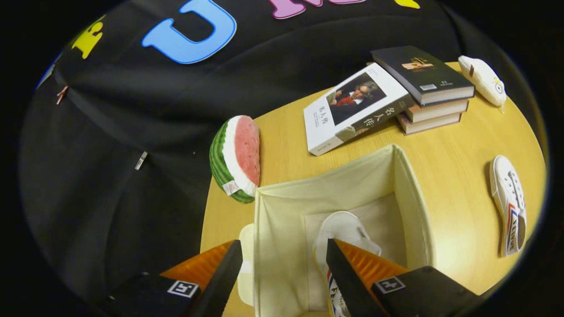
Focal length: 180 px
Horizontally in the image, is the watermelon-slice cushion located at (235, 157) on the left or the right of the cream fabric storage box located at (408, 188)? left
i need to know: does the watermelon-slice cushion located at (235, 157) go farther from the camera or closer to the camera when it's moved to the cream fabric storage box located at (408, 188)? closer
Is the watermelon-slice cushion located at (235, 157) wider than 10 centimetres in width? yes
